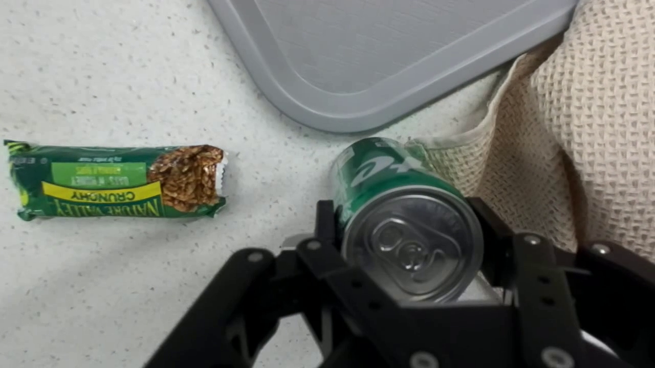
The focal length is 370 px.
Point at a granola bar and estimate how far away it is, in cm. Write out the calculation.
Pixel: (118, 182)
Endpoints: (13, 180), (222, 185)
Apparent span = sqrt((222 - 13)**2 + (185 - 180)**2) = 209 px
True span ~ 11.9 cm
Depth = focal length * true span / apparent span = 370 * 11.9 / 209 = 21.1 cm
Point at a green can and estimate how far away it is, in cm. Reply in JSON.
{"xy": [410, 225], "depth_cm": 14.2}
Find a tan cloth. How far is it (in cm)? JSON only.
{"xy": [598, 128], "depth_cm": 16.0}
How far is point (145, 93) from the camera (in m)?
0.222
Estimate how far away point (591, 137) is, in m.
0.160
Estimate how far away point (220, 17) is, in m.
0.195
